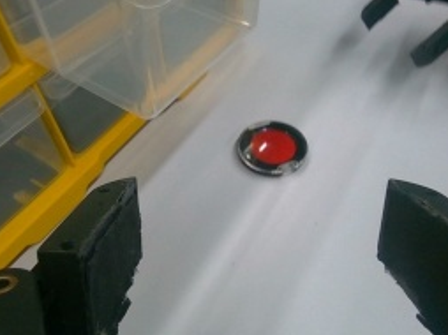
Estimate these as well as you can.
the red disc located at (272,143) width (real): 4 centimeters
